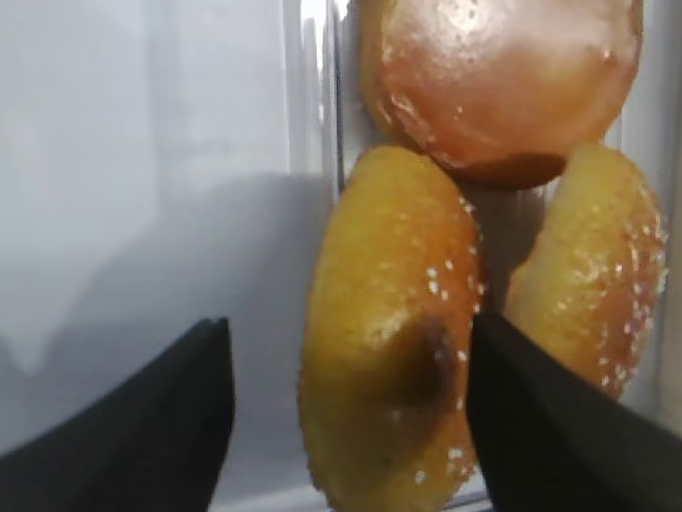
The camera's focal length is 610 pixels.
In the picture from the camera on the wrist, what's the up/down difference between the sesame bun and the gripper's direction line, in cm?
0.9 cm up
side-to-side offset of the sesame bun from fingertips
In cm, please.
0.7 cm right
